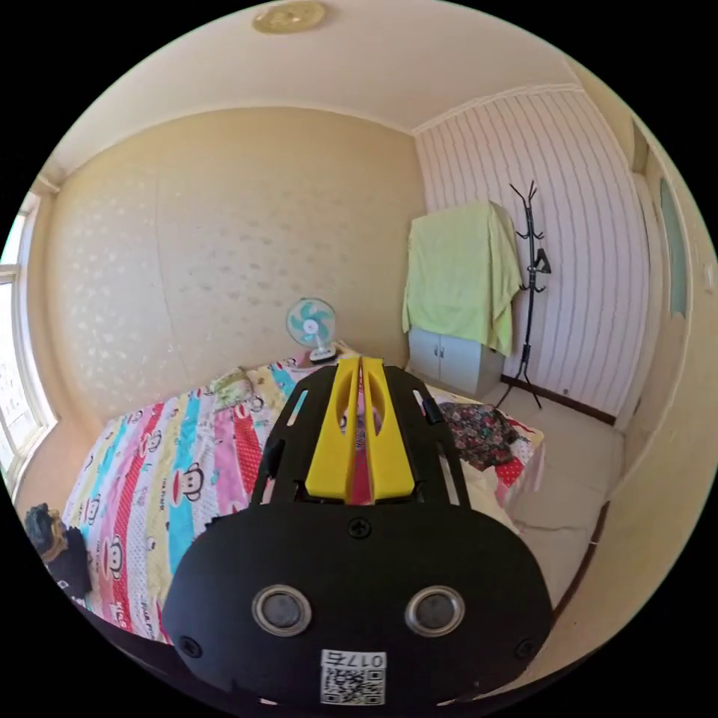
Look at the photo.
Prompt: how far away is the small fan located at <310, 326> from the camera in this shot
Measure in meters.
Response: Approx. 1.206 m.

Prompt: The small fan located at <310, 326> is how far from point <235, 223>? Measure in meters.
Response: Approx. 0.845 m.

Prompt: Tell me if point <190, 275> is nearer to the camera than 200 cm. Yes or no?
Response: Yes.

